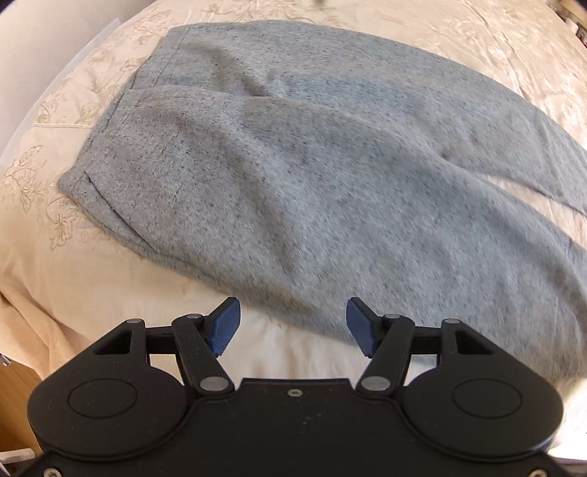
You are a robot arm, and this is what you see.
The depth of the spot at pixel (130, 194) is 232 mm.
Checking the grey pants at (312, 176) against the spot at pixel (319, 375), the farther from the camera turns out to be the grey pants at (312, 176).
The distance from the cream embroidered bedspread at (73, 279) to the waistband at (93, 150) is 162 mm.
